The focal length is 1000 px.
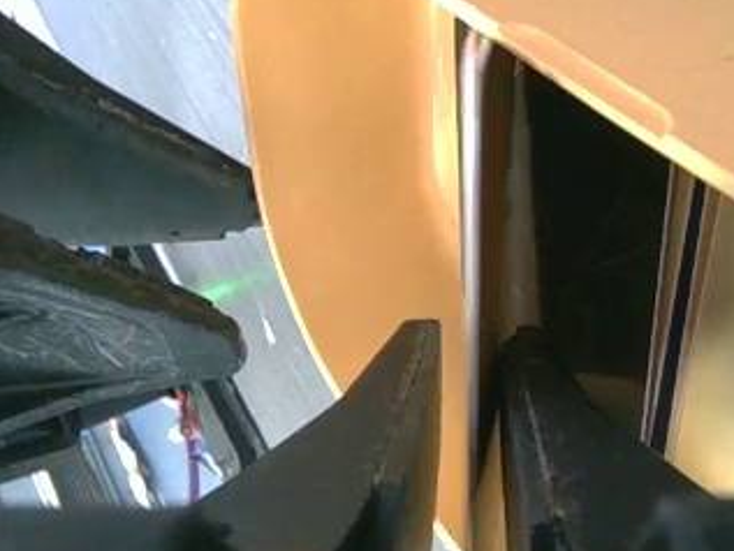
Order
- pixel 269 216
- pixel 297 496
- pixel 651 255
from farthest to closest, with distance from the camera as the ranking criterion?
1. pixel 269 216
2. pixel 651 255
3. pixel 297 496

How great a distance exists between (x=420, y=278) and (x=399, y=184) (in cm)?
2.0

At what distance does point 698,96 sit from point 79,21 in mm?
501

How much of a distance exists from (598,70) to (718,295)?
2.01 inches

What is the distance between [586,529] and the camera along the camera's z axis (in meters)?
0.07

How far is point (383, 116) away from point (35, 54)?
6.5 cm

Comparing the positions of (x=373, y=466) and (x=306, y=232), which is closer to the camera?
(x=373, y=466)

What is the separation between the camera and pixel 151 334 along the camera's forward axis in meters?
0.18

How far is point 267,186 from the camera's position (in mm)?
194

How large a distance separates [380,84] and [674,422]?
0.08 metres

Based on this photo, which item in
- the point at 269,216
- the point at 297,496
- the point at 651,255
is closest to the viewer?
the point at 297,496

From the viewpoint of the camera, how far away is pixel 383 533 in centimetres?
7.8

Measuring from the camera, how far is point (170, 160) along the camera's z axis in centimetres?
19.7

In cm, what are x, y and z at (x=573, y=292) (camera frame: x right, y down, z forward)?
(2.9, 0.2, 13.8)

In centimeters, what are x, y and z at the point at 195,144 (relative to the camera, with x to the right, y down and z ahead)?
(-3.3, -2.6, 19.9)

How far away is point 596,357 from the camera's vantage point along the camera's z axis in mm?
144

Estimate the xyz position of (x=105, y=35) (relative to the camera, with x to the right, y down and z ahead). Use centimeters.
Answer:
(-12.5, -11.7, 49.8)

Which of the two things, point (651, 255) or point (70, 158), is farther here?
point (70, 158)

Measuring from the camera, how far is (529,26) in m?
0.10

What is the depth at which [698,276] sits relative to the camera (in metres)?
0.13

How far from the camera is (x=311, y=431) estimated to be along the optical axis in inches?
3.96

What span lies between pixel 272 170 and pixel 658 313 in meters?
0.08
